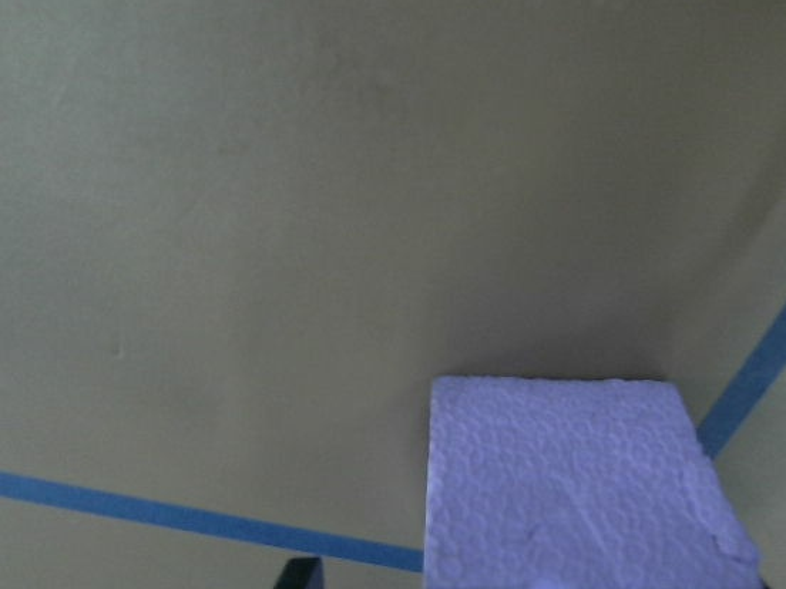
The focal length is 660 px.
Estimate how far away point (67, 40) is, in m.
0.116
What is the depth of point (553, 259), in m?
0.142
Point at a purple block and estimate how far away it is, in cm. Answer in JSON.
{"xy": [571, 539], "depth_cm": 11.8}
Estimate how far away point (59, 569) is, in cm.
20.0
